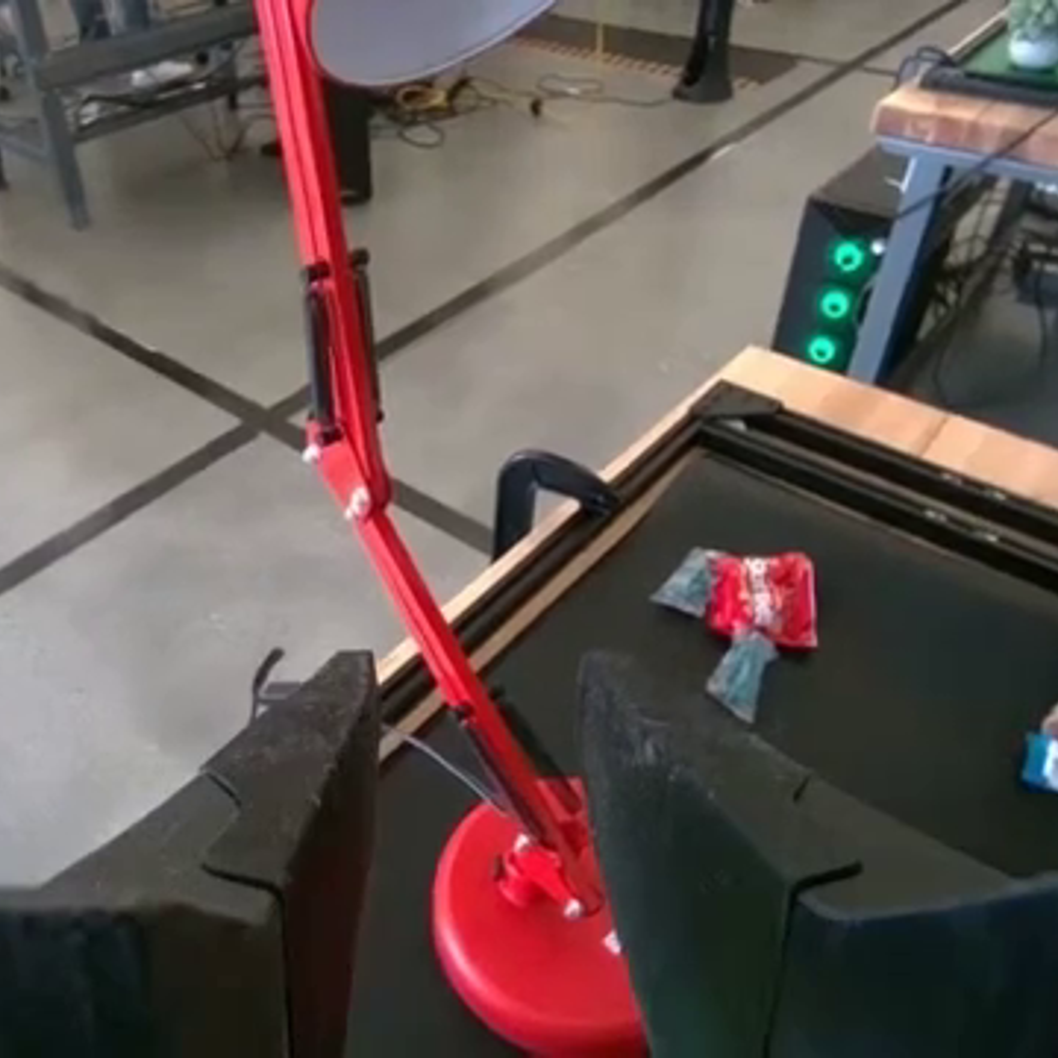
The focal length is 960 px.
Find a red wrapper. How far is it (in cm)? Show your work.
Position in the image: (762, 601)
Edges: (712, 601), (815, 601)
Size in pixels = 815 − 712 = 103 px
Physical size ≈ 7.0 cm
Distance = focal length × physical size ÷ size in pixels = 960 × 7.0 ÷ 103 = 65.2 cm
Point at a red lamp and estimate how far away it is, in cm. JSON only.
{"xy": [521, 912], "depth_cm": 48.5}
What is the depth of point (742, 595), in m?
0.666
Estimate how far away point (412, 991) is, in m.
0.486
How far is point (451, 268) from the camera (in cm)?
304.3
